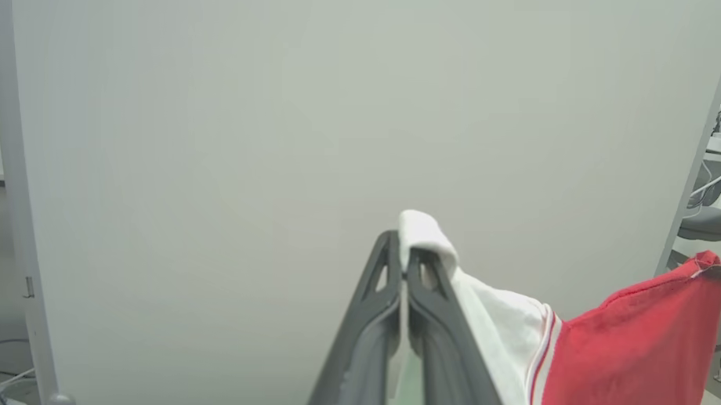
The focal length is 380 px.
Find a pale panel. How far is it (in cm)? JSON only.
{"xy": [358, 104], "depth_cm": 58.2}
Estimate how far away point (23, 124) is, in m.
0.481
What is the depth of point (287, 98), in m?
0.553
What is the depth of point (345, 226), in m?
0.636
